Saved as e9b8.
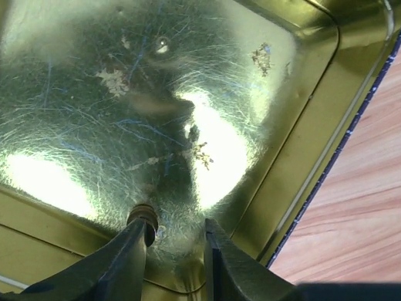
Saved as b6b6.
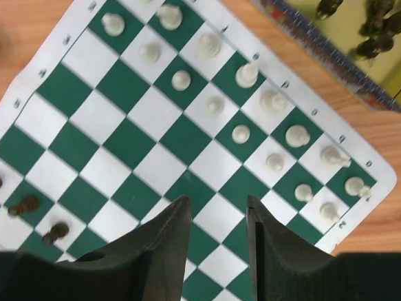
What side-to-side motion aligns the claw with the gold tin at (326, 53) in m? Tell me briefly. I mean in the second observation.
It's 0.082 m right.

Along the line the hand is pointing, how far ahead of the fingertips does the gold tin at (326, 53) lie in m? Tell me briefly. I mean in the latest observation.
About 0.135 m, forward only.

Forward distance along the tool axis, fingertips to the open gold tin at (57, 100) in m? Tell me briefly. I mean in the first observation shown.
It's 0.055 m.

